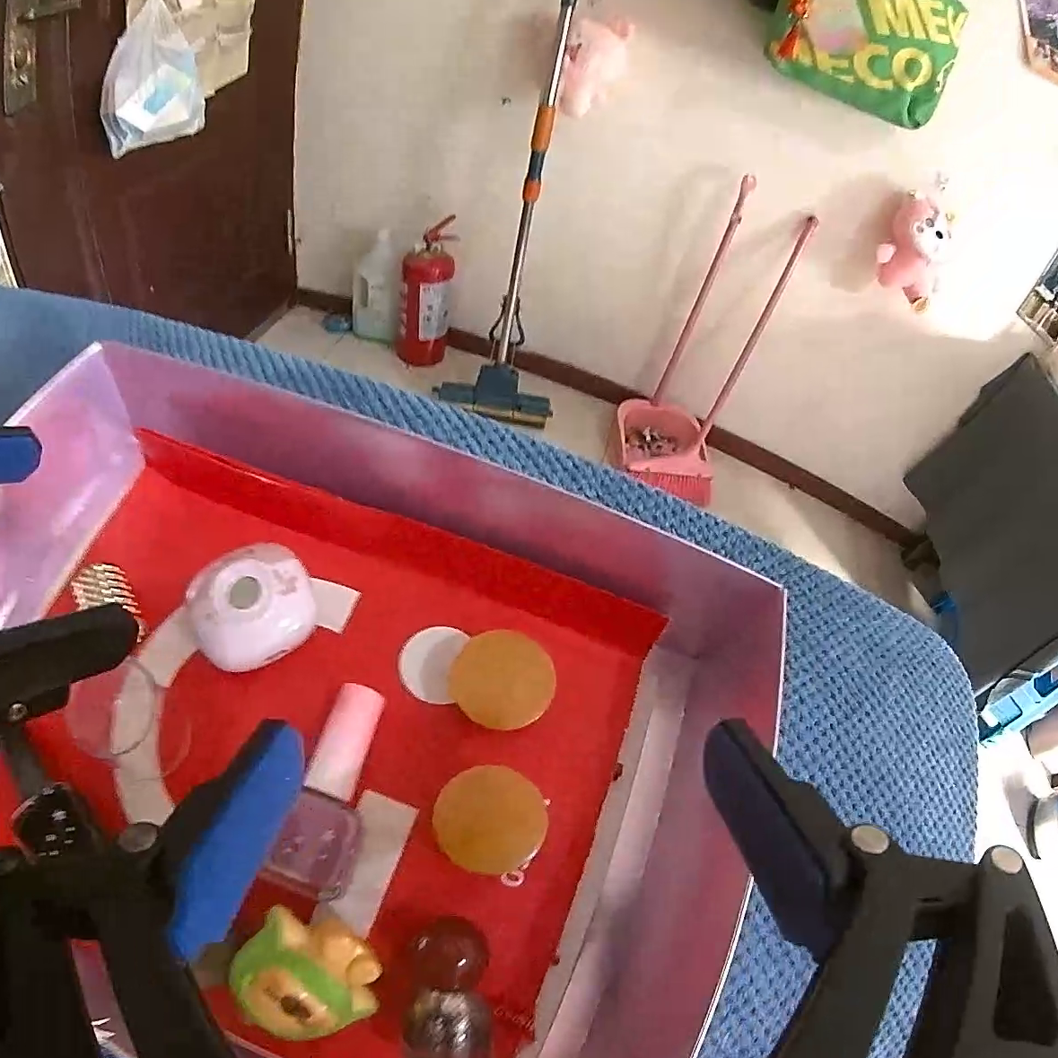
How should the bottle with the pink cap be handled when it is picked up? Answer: Grip gently and keep upright.
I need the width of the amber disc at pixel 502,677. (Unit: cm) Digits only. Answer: 3.8
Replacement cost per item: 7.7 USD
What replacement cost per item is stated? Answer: The stated replacement cost is 7.7 USD per item.
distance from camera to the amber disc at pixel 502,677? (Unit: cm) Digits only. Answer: 19.6
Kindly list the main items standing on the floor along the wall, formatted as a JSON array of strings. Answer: ["white plastic jug", "red fire extinguisher", "mop", "pink dustpan", "pink broom"]
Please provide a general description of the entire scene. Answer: A shallow box with a red base and pinkish-purple sides rests on a blue textured surface and holds several small items, including amber discs and a cartoon-like figure. Black gripper parts with blue tips extend over the box. Behind it, cleaning tools and a fire extinguisher stand against a pale wall beside a dark door.
